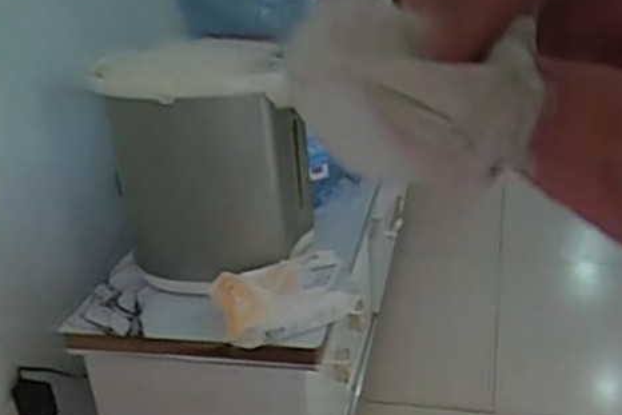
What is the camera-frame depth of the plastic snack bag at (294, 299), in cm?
90.9
